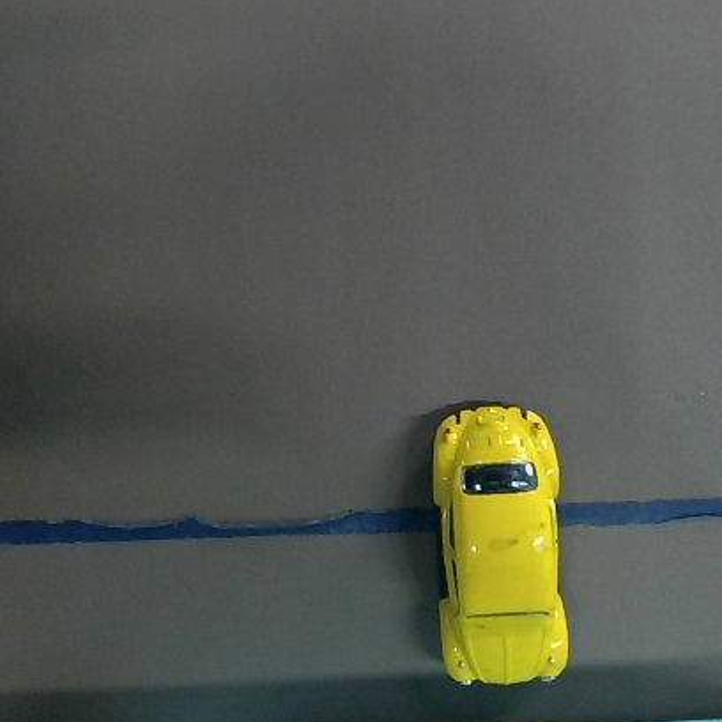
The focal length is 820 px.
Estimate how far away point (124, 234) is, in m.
0.34
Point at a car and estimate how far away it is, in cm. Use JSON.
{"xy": [496, 478], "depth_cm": 31.3}
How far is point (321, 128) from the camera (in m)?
0.33
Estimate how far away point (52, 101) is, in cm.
33.5
